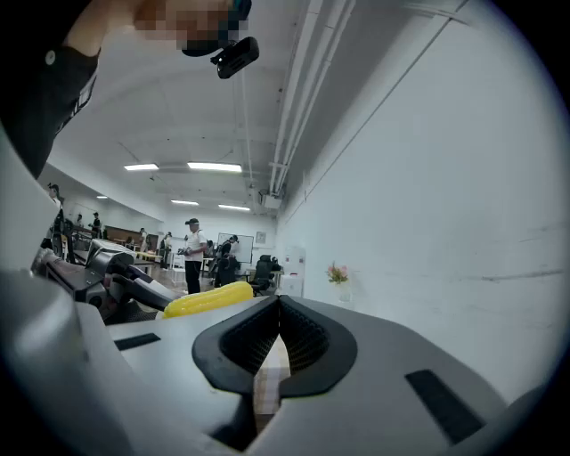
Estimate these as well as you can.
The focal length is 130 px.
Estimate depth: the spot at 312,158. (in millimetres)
approx. 2120 mm

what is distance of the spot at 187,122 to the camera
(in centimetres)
approx. 213.2 cm

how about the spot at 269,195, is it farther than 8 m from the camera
no

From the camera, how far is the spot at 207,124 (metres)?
approx. 2.250 m

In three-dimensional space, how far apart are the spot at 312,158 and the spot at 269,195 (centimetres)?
approx. 208.5 cm

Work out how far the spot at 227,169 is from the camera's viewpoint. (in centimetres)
approx. 281.4 cm

